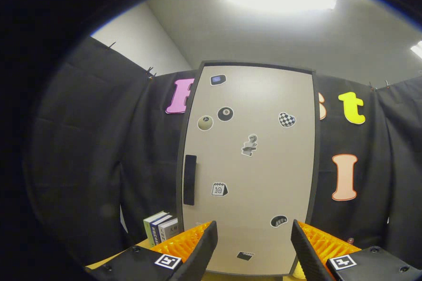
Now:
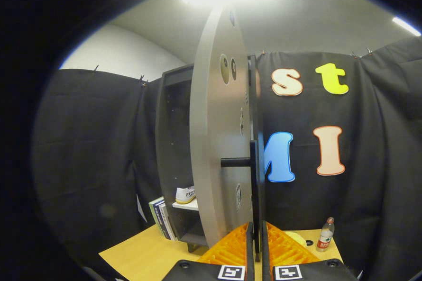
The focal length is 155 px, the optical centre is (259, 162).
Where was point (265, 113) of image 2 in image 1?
hidden
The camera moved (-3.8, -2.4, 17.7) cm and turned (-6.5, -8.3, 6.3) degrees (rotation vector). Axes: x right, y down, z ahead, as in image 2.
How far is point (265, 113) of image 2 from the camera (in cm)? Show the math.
In image 1: hidden, so can't triangulate
Depth ≈ 86.2 cm
